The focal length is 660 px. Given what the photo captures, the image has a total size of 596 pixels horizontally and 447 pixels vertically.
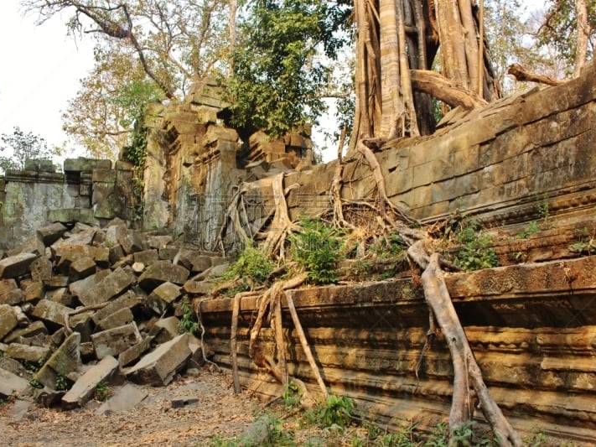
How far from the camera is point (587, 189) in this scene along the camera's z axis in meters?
3.94

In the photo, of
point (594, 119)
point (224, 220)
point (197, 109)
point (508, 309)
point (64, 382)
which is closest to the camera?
point (508, 309)

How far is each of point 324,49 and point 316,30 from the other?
0.80 m

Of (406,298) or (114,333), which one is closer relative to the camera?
(406,298)

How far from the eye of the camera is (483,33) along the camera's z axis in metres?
8.33

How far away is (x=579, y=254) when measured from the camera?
3.33 meters

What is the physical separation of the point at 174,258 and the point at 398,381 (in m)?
4.91

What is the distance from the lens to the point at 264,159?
1220 centimetres

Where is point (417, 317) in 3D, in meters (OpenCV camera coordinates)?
(0.69, 0.54, 3.84)

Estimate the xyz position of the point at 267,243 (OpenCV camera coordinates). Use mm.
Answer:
(-314, 209, 6879)

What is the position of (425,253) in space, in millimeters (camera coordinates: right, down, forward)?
(782, 185, 4078)

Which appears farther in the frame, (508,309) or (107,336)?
(107,336)

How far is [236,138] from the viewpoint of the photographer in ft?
35.5

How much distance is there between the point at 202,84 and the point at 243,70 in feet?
3.38

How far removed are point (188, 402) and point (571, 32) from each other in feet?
38.1

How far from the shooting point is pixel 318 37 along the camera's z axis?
12.5 meters

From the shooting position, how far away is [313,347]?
491cm

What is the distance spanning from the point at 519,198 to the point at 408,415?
1659 millimetres

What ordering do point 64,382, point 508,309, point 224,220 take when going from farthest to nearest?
point 224,220 → point 64,382 → point 508,309

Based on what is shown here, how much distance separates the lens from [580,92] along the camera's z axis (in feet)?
13.4

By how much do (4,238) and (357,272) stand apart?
9507mm

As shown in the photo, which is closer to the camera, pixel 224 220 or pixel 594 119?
pixel 594 119

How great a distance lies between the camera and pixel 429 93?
7.81m
